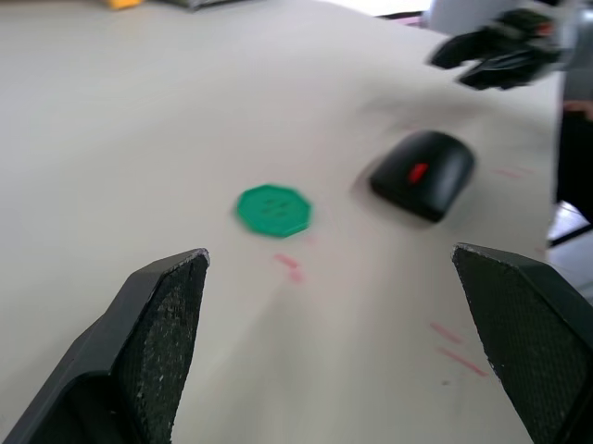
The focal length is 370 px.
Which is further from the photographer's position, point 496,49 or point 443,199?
point 496,49

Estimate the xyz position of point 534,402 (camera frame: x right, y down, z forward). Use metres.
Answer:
(0.046, 0.035, 0.069)

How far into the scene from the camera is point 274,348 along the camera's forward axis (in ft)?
0.538

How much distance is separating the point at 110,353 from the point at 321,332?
0.129 m

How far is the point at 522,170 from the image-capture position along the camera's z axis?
34.1cm

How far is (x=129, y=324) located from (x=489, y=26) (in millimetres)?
406

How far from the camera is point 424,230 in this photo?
25.1cm

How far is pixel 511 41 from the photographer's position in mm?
332

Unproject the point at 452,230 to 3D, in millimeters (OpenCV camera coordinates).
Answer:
(110, 7, 257)

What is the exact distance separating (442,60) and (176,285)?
382mm

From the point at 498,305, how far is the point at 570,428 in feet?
0.084

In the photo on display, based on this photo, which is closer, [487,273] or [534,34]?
[487,273]

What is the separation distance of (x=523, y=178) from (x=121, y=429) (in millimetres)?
366

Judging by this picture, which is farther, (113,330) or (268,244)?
(268,244)

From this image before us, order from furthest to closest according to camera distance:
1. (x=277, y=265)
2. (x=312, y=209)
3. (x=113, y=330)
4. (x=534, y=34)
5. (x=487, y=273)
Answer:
(x=534, y=34), (x=312, y=209), (x=277, y=265), (x=487, y=273), (x=113, y=330)

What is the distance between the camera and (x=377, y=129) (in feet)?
1.177

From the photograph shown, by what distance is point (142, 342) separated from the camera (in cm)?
6.2

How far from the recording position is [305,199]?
24.6cm

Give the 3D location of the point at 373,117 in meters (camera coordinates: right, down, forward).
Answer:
(0.080, -0.109, 0.382)

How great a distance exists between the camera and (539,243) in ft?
0.850

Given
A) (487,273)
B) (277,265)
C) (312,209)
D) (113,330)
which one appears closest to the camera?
(113,330)

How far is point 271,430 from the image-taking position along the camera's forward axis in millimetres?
134
